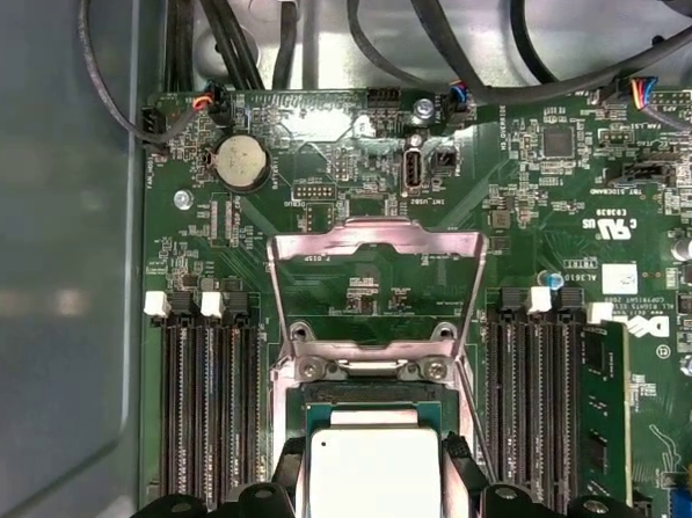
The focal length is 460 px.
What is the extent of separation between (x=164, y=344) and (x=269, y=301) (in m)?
0.043

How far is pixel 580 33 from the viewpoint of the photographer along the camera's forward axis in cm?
19.4

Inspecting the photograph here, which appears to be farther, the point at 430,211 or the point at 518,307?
the point at 430,211

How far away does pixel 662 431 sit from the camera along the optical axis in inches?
6.81

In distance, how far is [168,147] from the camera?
0.593ft

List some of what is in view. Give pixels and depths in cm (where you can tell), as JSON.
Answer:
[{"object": "coin battery", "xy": [243, 161], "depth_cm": 17.4}, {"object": "cpu cover", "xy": [318, 247]}, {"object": "motherboard", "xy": [318, 148], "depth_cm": 18.0}]

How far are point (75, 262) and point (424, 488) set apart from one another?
0.432ft

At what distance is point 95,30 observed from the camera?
151mm

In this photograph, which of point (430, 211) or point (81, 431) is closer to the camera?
point (81, 431)

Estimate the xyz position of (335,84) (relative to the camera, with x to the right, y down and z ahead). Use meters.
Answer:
(-0.004, -0.075, 0.196)

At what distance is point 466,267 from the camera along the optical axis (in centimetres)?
17.7

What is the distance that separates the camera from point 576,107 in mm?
179

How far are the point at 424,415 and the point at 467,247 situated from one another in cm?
6.5

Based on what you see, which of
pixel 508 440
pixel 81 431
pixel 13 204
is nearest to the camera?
pixel 13 204

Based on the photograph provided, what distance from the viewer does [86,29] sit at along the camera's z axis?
140mm

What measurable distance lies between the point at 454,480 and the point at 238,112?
0.495 feet

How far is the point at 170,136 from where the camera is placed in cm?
16.6

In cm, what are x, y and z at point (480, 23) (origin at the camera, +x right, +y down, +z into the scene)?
(5.7, -10.0, 19.5)
